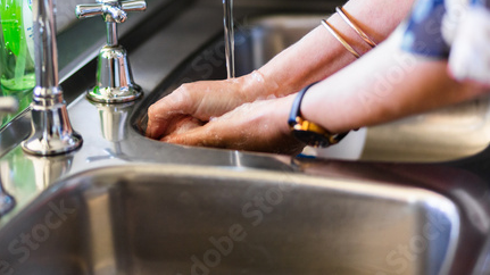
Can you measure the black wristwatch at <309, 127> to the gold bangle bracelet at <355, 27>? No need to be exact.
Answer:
About 0.2m.
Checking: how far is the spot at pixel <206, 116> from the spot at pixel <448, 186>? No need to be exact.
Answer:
About 0.3m.
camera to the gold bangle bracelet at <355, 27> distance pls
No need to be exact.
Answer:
About 1.4m.
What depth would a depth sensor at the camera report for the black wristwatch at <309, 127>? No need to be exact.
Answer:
About 1.2m.
